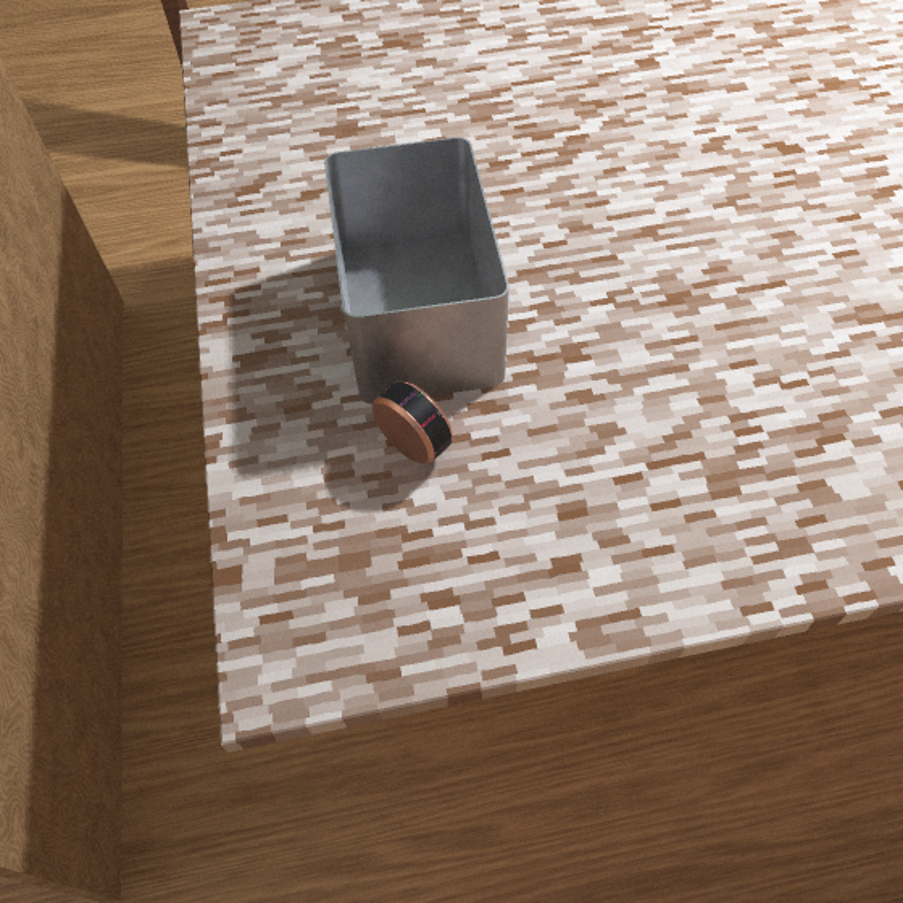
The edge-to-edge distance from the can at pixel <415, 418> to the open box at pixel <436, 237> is 1.9 centimeters.
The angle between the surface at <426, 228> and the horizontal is 89 deg.
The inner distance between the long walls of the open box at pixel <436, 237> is 15.7 centimeters.
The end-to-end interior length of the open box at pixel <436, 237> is 23.6 centimeters.
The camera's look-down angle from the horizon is 58 deg.
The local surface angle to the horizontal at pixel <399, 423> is 89 deg.
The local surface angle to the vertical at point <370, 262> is 90 deg.
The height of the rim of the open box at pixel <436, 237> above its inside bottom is 14.0 centimeters.
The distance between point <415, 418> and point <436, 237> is 33.4 centimeters.
